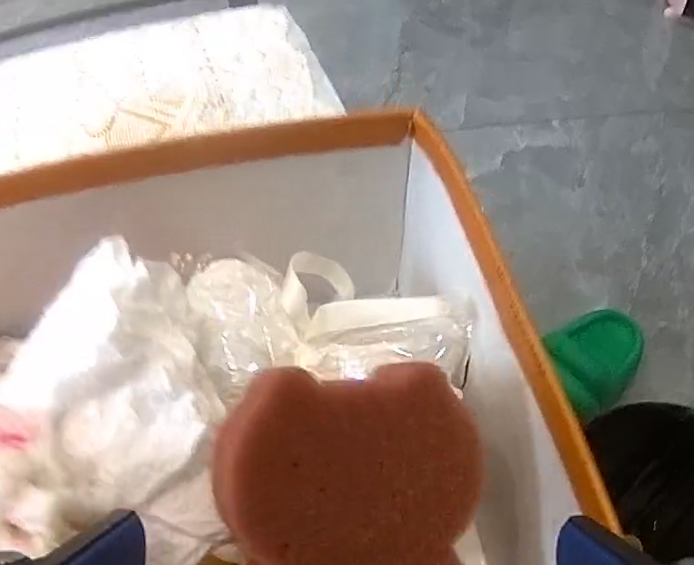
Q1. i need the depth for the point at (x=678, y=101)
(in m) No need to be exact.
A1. 1.22 metres

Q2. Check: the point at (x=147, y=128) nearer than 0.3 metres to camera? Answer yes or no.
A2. No

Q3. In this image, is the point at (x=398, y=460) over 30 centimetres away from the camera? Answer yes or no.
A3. No

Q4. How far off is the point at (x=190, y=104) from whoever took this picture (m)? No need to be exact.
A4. 0.43 metres

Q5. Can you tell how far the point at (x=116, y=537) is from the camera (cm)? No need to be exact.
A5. 11 centimetres

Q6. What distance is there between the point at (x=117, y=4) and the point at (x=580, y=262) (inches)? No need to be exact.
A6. 44 inches

